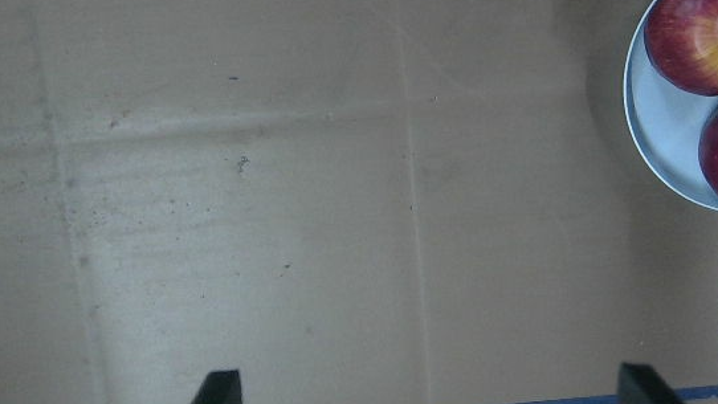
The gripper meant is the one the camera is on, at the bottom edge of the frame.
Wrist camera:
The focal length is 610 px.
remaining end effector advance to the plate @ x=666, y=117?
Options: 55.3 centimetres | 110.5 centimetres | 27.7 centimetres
27.7 centimetres
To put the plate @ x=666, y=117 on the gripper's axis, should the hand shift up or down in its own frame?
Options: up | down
up
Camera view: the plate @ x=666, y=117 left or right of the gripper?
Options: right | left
right
